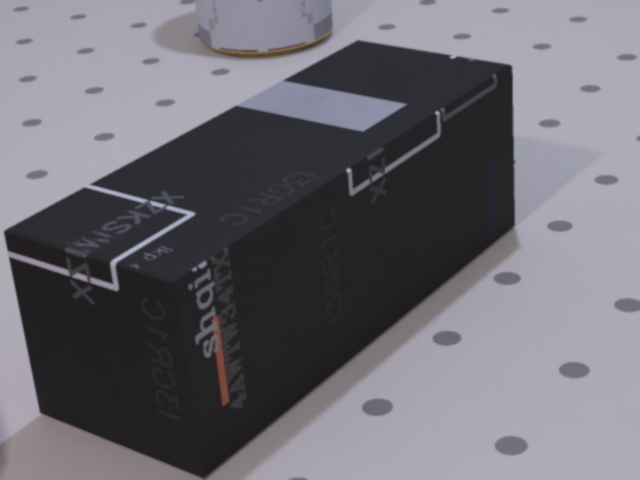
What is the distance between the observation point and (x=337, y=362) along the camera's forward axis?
0.465m

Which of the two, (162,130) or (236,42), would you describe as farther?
(236,42)

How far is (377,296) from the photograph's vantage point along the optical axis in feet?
1.563

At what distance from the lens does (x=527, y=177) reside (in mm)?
590

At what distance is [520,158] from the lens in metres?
0.608

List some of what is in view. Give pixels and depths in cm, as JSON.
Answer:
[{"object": "box", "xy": [262, 248], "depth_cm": 41.7}]

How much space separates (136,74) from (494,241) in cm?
27.6

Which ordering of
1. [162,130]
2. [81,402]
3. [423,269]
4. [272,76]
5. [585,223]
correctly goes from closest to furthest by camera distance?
1. [81,402]
2. [423,269]
3. [585,223]
4. [162,130]
5. [272,76]

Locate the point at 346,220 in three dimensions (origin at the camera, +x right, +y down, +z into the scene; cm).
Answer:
(0.8, -0.6, 45.1)

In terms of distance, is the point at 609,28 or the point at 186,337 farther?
the point at 609,28

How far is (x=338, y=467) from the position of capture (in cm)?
41.9

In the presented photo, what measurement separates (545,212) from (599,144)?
71 millimetres

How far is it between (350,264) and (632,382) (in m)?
0.097

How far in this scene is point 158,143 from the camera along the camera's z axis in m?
0.655

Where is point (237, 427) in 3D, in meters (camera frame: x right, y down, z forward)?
(-0.025, 0.057, 0.426)

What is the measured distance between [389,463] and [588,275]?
0.432 feet

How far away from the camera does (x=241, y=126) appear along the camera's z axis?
0.485m

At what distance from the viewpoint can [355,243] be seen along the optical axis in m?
0.458
